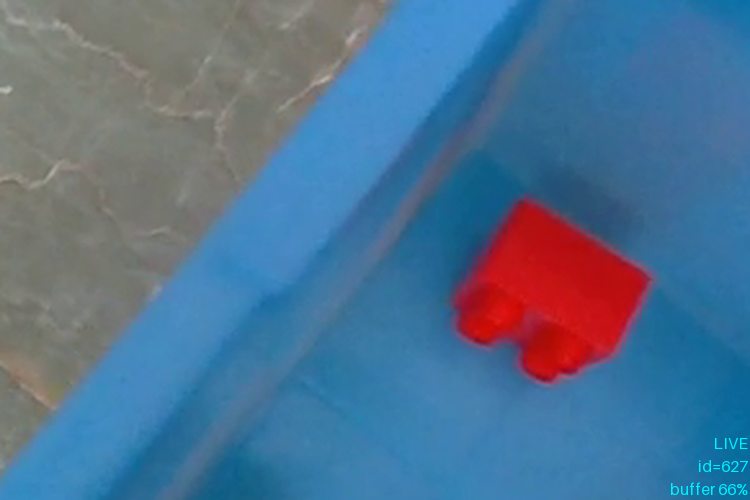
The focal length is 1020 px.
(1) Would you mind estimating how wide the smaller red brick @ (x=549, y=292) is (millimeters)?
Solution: Approximately 33 mm
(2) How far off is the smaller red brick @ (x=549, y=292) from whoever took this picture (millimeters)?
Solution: Approximately 200 mm
